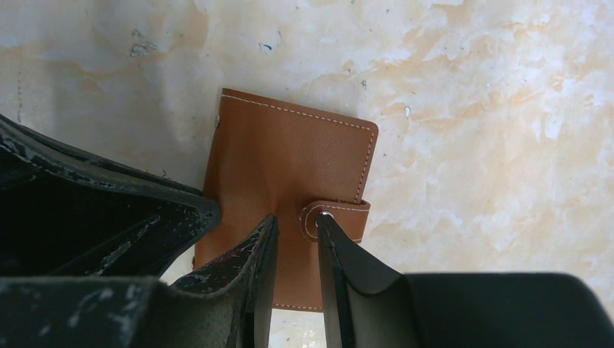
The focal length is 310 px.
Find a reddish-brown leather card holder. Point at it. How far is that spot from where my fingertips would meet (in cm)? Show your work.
Where the fingertips would meet: pixel (298, 219), depth ~ 14.9 cm
Reddish-brown leather card holder: pixel (290, 156), depth ~ 15.5 cm
Ahead = object depth - fingertip depth = 15.5 - 14.9 = 0.6 cm
Right of the fingertips ~ -0.4 cm
Down from the fingertips ~ -3.0 cm
Distance = sqrt(ahead**2 + right**2 + down**2) = sqrt(0.6**2 + (-0.4)**2 + (-3.0)**2) = 3.1 cm
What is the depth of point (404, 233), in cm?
19.2
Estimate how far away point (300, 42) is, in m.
0.156
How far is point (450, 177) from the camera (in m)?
0.191
